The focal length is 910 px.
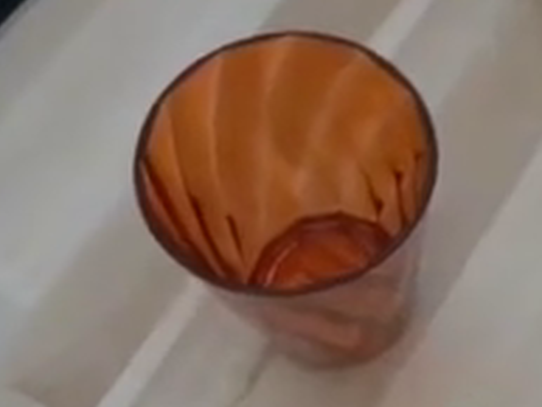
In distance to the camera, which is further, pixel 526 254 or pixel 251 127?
pixel 526 254

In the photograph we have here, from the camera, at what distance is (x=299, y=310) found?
0.276 m

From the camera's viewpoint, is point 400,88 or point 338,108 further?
point 338,108

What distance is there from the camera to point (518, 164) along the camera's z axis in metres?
0.396

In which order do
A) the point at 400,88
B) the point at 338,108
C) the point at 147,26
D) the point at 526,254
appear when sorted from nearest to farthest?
the point at 400,88 < the point at 338,108 < the point at 526,254 < the point at 147,26

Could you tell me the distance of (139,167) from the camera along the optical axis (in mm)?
286

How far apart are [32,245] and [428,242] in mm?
164

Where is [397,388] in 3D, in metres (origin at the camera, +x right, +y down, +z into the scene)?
(0.050, 0.074, 0.359)

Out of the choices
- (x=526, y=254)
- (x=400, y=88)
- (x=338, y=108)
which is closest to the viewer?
(x=400, y=88)

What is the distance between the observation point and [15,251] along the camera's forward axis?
1.367 ft

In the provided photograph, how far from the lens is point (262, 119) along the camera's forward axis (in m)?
0.327

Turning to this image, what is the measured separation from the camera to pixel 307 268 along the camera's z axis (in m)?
0.387

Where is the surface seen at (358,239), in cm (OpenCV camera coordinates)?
(3.7, 1.5, 38.8)

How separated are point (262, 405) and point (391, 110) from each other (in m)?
0.135

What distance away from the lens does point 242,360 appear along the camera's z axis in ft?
1.235

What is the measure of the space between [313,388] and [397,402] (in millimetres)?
34

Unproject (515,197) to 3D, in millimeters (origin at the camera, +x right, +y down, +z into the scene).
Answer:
(105, -4, 389)

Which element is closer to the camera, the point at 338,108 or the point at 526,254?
the point at 338,108

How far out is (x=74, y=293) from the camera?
1.324 feet

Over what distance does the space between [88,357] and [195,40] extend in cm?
15.5

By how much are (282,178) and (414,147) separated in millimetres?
77

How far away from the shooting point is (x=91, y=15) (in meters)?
0.466

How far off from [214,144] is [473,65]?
15.7cm
